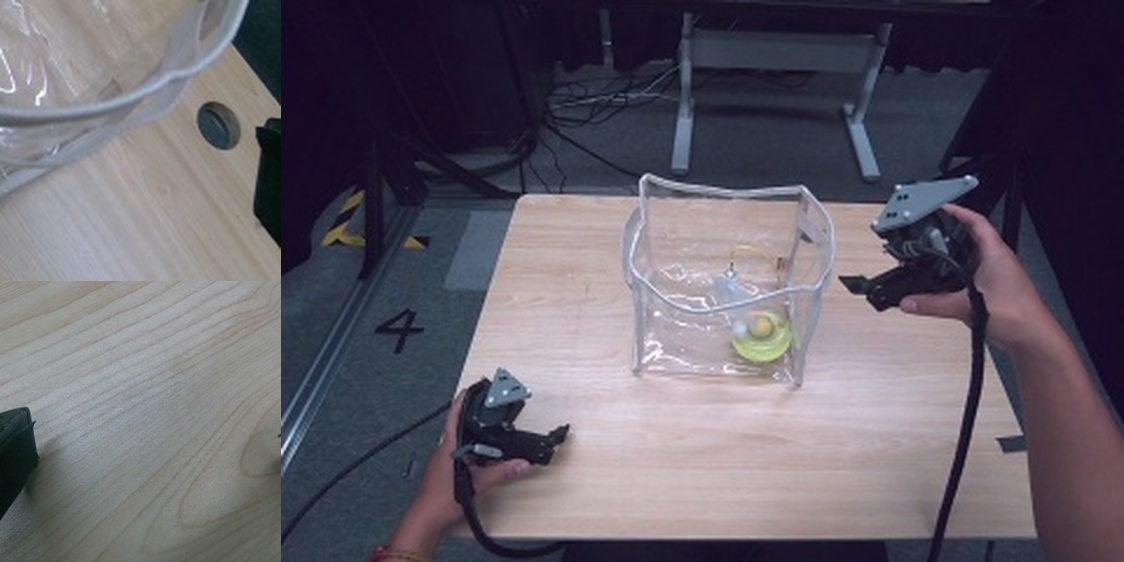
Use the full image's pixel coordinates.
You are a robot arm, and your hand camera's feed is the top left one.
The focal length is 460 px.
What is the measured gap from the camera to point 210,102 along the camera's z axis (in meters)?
0.465

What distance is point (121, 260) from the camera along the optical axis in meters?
0.364

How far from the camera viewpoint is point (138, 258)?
37.1cm

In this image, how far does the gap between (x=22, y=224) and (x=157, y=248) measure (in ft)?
0.372

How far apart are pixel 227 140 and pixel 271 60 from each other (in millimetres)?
1180

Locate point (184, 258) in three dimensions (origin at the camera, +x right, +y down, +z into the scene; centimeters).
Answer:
(3.4, 9.6, 39.2)

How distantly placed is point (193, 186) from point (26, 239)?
15.9cm

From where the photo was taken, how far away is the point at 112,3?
44.5 centimetres

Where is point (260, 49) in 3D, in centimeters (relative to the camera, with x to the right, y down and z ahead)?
(38.0, -29.5, 155.6)

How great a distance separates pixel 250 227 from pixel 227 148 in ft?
0.241

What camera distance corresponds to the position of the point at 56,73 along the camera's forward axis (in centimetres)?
38.8

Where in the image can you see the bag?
(56, 108)

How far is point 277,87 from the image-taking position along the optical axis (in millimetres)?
1532

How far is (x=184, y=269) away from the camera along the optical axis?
38.9cm

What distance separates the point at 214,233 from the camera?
41.5 centimetres

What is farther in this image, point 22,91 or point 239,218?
point 239,218

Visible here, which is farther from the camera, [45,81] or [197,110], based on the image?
[197,110]

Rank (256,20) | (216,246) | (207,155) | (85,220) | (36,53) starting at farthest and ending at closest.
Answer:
(256,20) → (207,155) → (216,246) → (36,53) → (85,220)
